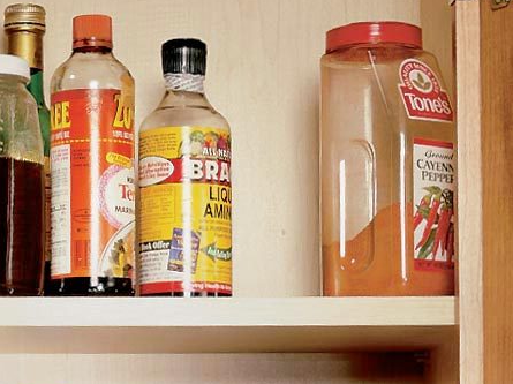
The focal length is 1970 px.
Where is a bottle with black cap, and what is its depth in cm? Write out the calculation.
Position in the image: (183, 183)
Opposite edges: (181, 296), (183, 38)
Size in pixels = sqrt((183 - 181)**2 + (296 - 38)**2) = 258 px
Actual size ~ 19.6 cm
Distance = focal length * actual size / size in pixels = 1970 * 19.6 / 258 = 149.7 cm
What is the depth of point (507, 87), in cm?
140.4
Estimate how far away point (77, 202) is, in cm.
149.8
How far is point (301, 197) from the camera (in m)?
1.645
